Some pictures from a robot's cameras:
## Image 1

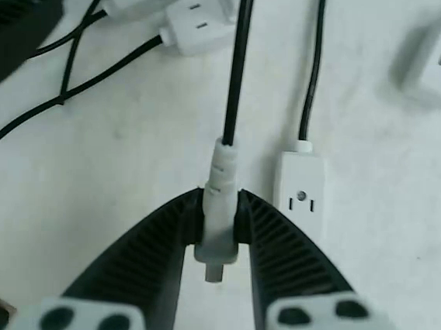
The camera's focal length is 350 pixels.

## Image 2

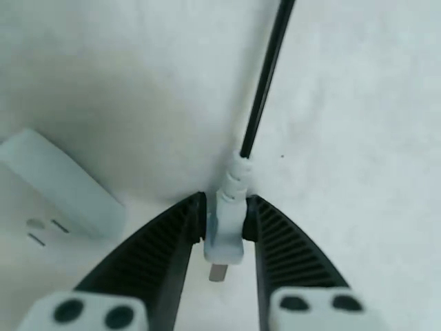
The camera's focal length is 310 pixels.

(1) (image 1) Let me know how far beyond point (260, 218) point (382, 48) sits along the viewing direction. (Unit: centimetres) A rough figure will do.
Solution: 10 cm
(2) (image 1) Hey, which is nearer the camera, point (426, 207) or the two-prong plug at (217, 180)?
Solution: The two-prong plug at (217, 180)
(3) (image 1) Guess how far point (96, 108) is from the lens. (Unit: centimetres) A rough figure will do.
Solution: 23 cm
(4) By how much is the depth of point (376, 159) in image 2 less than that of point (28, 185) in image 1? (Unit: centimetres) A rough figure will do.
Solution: 11 cm
